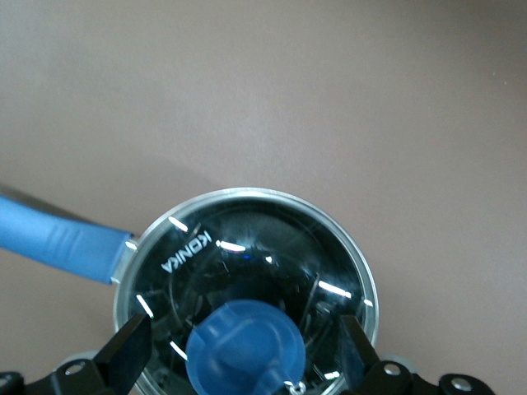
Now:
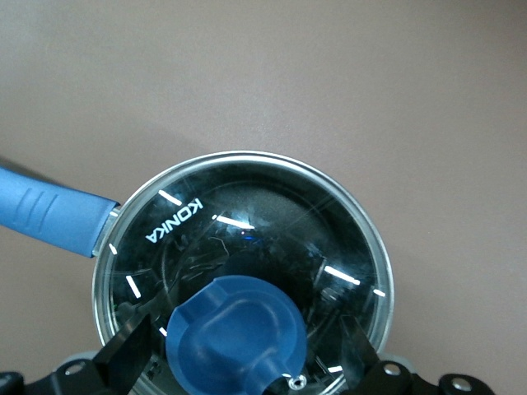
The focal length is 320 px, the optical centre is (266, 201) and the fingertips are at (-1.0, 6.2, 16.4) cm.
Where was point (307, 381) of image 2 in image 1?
[306, 387]
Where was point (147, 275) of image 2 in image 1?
[159, 295]
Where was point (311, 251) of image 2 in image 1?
[306, 272]
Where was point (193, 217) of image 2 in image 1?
[203, 248]
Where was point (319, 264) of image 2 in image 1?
[313, 282]
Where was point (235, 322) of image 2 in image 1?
[244, 340]
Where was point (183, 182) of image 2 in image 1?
[192, 217]
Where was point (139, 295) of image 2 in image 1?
[151, 312]
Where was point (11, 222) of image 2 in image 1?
[39, 255]
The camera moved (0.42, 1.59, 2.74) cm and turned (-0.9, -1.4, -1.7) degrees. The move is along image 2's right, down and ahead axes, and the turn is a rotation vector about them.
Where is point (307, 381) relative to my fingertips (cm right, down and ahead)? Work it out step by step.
Match in image 1: (306, 387)
Lens distortion: small
Corrected for the turn = (306, 387) rotated by (0.9, 1.4, 1.7) degrees = (308, 382)
Shift in x = 308 - 307 = 1 px, too small to triangulate
Estimated depth ~ 17.8 cm
Right of the camera = (x - centre x) * depth / focal length = (307 - 266) * 17.8 / 320 = 2.3 cm
Down from the camera = (y - centre y) * depth / focal length = (381 - 201) * 17.8 / 320 = 10.0 cm
Offset = (right, down, depth) - fingertips = (2.3, 10.0, 17.8) - (-1.0, 6.2, 16.4) = (3.3, 3.8, 1.4) cm
Is that point where the fingertips would close? no
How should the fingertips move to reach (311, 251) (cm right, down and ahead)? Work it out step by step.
Match in image 1: (306, 272)
Lens distortion: small
Corrected for the turn = (306, 272) rotated by (0.9, 1.4, 1.7) degrees = (312, 268)
Shift in y = 268 - 251 = 17 px
Pixels from centre = 268 - 201 = 67 px
Depth = (focal length * move down - pixels from centre * move ahead) / shift = (320 * 1.59 - 67 * 2.74) / 17 = (508.8 - 183.58) / 17 = 325.22 / 17 = 19.1 cm
Right of the camera = (x - centre x) * depth / focal length = (311 - 266) * 19.1 / 320 = 2.7 cm
Down from the camera = (y - centre y) * depth / focal length = (251 - 201) * 19.1 / 320 = 3.0 cm
Offset = (right, down, depth) - fingertips = (2.7, 3.0, 19.1) - (-1.0, 6.2, 16.4) = (3.7, -3.2, 2.7) cm
Is that point where the fingertips would close? no
